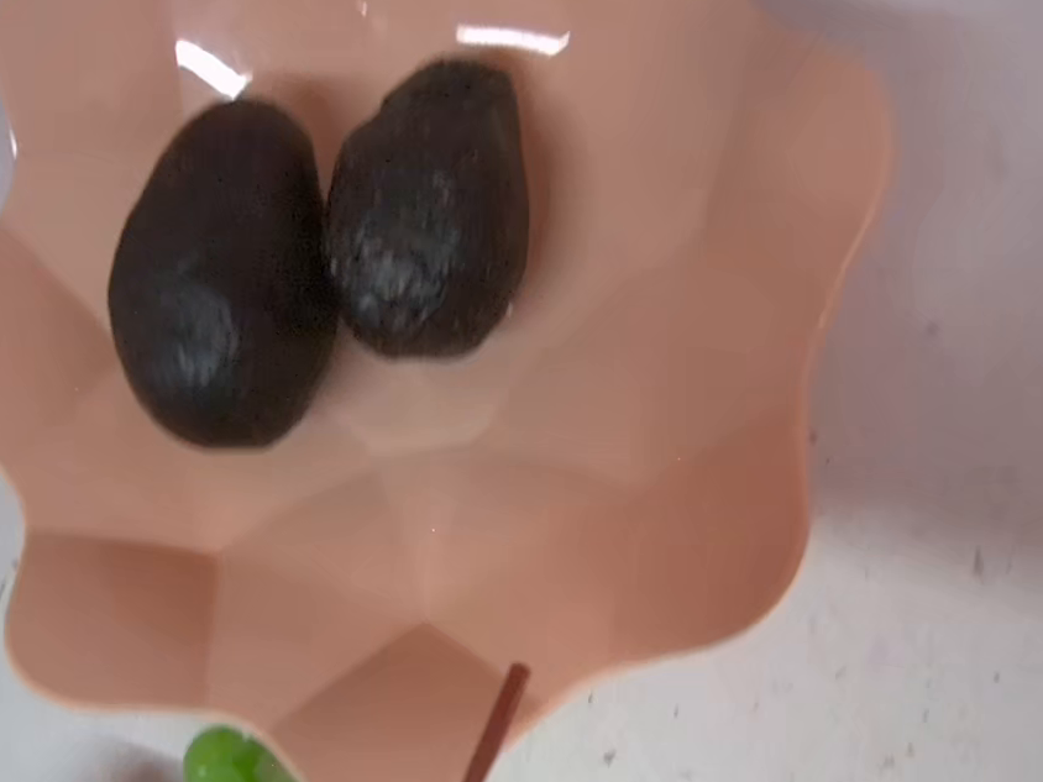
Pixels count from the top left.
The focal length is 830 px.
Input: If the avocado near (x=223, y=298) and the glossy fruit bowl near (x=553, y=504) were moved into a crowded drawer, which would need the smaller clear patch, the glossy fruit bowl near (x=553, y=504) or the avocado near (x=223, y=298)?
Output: The avocado
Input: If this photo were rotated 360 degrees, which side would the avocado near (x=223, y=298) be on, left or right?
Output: Left
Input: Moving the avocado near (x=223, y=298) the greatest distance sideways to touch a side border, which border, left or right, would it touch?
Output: Right
